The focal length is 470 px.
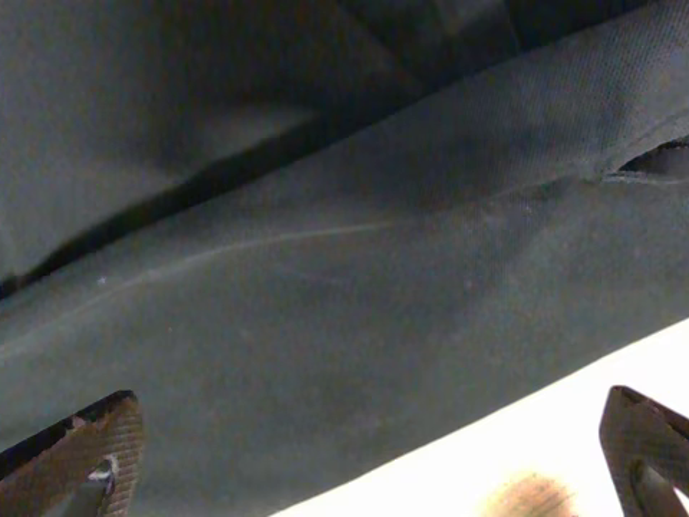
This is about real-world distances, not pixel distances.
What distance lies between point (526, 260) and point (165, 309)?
131 mm

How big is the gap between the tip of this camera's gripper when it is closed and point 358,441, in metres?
0.099

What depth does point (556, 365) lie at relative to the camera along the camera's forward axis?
0.166 metres

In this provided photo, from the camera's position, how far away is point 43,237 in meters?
0.173

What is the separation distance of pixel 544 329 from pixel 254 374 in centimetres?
10.9

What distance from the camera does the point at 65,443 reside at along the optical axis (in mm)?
78

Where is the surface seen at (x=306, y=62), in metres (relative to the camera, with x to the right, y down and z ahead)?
(-0.012, -0.060, 0.143)

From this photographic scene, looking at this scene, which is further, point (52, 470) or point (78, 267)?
point (78, 267)

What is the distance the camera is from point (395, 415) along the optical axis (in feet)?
0.592

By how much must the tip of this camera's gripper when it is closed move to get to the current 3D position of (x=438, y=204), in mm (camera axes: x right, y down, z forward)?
(26, -52, 54)

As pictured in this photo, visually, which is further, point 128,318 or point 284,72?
point 128,318

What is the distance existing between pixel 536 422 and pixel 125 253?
16.5cm

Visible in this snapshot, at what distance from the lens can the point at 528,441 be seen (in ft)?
0.582

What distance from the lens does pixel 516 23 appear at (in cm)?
13.3

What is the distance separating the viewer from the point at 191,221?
16.4cm

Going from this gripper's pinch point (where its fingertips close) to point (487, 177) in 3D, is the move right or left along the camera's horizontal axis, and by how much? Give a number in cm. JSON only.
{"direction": "right", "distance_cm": 4.0}

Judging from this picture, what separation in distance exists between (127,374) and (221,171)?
9.3cm

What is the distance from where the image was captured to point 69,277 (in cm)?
17.7

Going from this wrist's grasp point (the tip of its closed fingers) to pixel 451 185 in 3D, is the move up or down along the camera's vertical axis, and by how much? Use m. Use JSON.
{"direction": "up", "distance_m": 0.057}

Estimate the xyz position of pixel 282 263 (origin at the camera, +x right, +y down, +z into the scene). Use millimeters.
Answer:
(-22, 2, 166)

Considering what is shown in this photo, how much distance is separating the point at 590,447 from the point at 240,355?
0.141m

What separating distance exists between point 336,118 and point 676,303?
131 mm

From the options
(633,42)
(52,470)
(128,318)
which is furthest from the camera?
(128,318)

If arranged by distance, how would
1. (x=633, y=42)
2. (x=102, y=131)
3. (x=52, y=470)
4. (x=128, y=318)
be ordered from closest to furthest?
1. (x=52, y=470)
2. (x=633, y=42)
3. (x=102, y=131)
4. (x=128, y=318)

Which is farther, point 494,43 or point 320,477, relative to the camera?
point 320,477

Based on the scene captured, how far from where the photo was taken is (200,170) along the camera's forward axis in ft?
0.519

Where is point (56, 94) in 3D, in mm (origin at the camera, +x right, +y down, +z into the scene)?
(-94, -54, 156)
